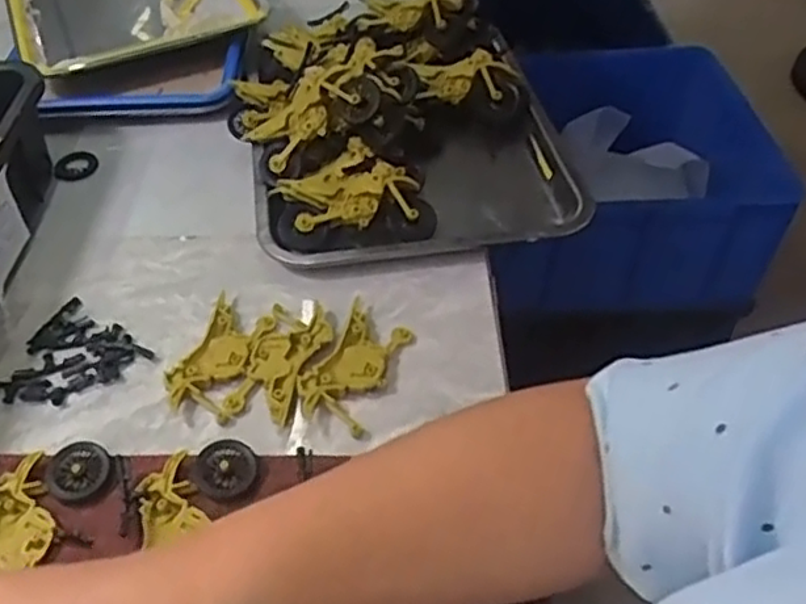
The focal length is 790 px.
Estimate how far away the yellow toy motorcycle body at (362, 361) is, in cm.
52.8
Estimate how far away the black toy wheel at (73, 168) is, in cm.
73.8
